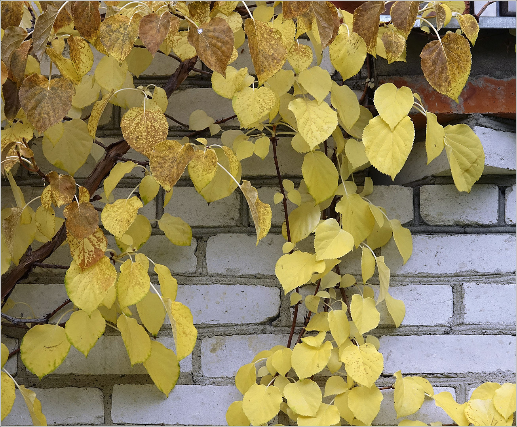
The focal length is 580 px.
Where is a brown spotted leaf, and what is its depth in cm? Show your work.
Location: (447, 64)
Edges: (447, 32), (447, 95)
Apparent span = 95 − 32 = 63 px
Physical span ≈ 9.5 cm
Distance = focal length × physical span ÷ apparent span = 580 × 9.5 ÷ 63 = 87.5 cm
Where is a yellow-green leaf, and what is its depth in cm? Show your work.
Location: (44, 348)
Edges: (30, 371), (57, 325)
Apparent span = √((57 − 30)² + (371 − 325)²) = 53 px
Physical span ≈ 8.2 cm
Distance = focal length × physical span ÷ apparent span = 580 × 8.2 ÷ 53 = 89.7 cm
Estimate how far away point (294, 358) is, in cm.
92.4
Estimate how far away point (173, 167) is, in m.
0.804
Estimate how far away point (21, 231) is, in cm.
88.9
